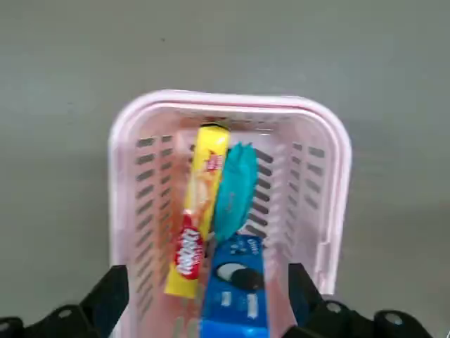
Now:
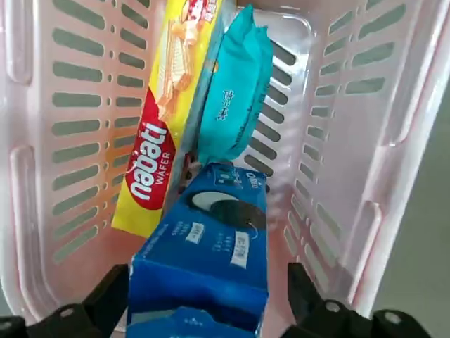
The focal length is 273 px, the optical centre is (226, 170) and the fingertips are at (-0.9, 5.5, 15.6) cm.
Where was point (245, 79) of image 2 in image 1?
[241, 186]
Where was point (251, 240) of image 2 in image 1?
[258, 299]
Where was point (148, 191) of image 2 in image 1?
[188, 269]
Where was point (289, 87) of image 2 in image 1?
[270, 177]
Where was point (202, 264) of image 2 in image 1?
[235, 319]
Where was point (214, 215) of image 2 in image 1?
[234, 283]
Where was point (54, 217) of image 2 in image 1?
[137, 295]
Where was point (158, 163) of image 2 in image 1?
[194, 251]
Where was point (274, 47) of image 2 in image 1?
[258, 153]
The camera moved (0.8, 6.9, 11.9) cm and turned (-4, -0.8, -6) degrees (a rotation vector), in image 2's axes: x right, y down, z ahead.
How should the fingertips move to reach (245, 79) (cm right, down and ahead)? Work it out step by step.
In image 1: (241, 186)
Lens distortion: small
With the camera's turn undone = (241, 186) rotated by (4, 0.8, 6) degrees = (244, 169)
Shift in y = 169 − 79 = 90 px
Pixels from centre = 169 − 170 = -1 px
Depth = (focal length × move down − pixels from centre × move ahead) / shift = (273 × 6.9 − (-1) × 11.9) / 90 = (1883.7 − (-11.9)) / 90 = 1895.6 / 90 = 21.1 cm
Right of the camera = (x − centre x) × depth / focal length = (245 − 226) × 21.1 / 273 = 1.5 cm
Down from the camera = (y − centre y) × depth / focal length = (79 − 170) × 21.1 / 273 = -7.0 cm
From the fingertips = (right, down, depth) − fingertips = (1.5, -7.0, 21.1) − (-0.9, 5.5, 15.6) = (2.4, -12.5, 5.5) cm
Would the fingertips close on that exact spot? no
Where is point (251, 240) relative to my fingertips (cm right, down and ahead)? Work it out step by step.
In image 1: (258, 299)
Lens distortion: small
With the camera's turn undone = (258, 299) rotated by (4, 0.8, 6) degrees = (249, 279)
Shift in y = 279 − 240 = 39 px
Pixels from centre = 279 − 170 = 109 px
Depth = (focal length × move down − pixels from centre × move ahead) / shift = (273 × 6.9 − 109 × 11.9) / 39 = (1883.7 − 1297.1) / 39 = 586.6 / 39 = 15.0 cm
Right of the camera = (x − centre x) × depth / focal length = (251 − 226) × 15.0 / 273 = 1.4 cm
Down from the camera = (y − centre y) × depth / focal length = (240 − 170) × 15.0 / 273 = 3.8 cm
From the fingertips = (right, down, depth) − fingertips = (1.4, 3.8, 15.0) − (-0.9, 5.5, 15.6) = (2.3, -1.7, -0.6) cm
Would the fingertips close on that exact spot? maybe
